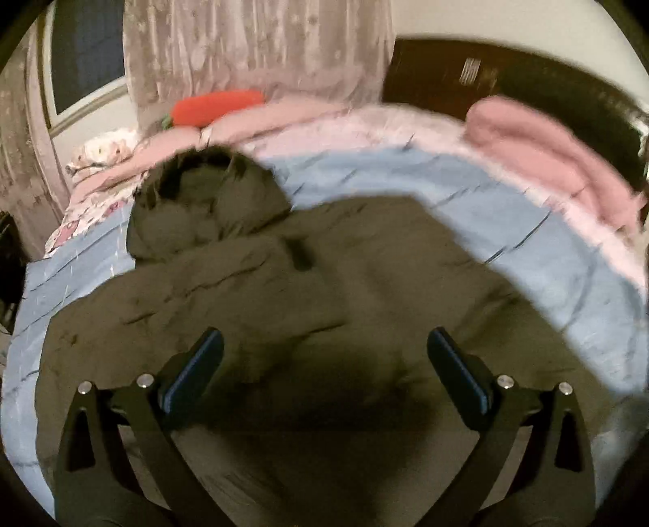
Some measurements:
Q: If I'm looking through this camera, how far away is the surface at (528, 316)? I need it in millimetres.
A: 197 mm.
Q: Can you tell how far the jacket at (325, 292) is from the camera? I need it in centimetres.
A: 21.9 cm.
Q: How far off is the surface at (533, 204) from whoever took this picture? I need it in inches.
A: 17.1 in.
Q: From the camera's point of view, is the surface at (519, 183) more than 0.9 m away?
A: No.
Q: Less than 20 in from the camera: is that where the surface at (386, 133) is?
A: No.
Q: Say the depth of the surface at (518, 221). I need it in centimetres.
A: 38.1 cm.
